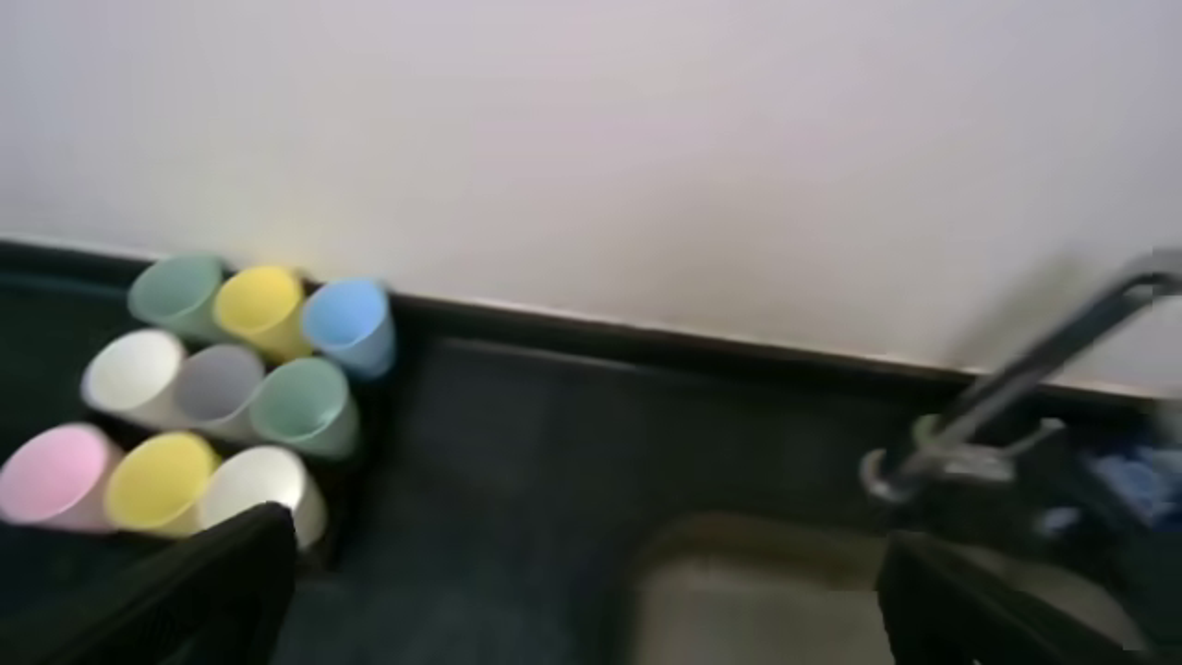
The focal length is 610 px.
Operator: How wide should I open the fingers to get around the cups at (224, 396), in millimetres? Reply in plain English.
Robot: The width across the cups at (224, 396) works out to 67 mm.
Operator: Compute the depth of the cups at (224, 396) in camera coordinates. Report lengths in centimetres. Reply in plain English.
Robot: The cups at (224, 396) appears at a camera distance of 52.6 cm.
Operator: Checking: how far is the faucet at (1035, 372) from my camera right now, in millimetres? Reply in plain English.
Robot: Looking through the camera, the faucet at (1035, 372) is about 408 mm away.
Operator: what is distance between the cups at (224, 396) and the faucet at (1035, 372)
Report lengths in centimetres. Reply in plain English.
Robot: A straight line from the cups at (224, 396) to the faucet at (1035, 372) would be 63.3 cm long.
